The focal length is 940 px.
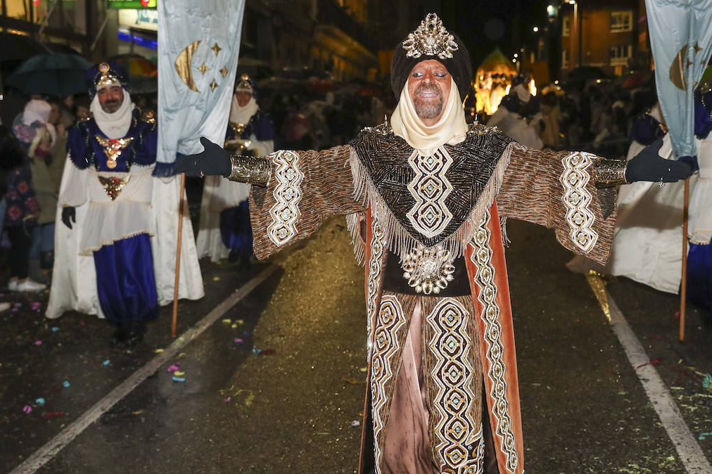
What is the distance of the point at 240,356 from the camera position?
722cm

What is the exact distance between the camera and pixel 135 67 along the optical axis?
17937mm

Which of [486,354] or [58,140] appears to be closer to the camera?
[486,354]

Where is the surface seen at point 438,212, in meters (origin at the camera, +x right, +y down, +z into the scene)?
(0.33, -0.10, 3.78)

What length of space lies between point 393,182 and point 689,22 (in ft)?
11.3

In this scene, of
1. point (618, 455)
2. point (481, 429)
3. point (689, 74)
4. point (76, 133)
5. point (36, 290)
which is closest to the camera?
point (481, 429)

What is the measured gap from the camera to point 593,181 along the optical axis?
3.81 meters

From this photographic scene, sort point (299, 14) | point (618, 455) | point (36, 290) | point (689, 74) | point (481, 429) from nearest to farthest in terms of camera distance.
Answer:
point (481, 429), point (618, 455), point (689, 74), point (36, 290), point (299, 14)

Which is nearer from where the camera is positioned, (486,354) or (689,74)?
(486,354)

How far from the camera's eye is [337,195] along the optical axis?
404 centimetres

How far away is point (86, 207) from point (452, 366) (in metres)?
4.74

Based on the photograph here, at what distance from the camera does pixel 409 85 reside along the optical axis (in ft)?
12.6

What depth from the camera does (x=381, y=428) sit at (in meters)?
3.90

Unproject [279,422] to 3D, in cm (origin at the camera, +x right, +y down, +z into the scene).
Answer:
(-46, 112, 572)

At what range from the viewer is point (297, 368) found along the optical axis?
6879 mm

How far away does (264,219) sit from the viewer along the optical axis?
4057 mm

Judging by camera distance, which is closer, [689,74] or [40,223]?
[689,74]

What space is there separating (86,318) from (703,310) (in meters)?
5.35

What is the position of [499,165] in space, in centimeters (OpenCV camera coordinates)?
(59, -29, 386)

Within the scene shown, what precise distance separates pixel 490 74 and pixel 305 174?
93.2 ft

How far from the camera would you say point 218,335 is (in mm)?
7885

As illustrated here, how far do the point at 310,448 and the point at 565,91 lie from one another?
33.0 meters

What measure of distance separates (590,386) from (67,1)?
17.9 meters
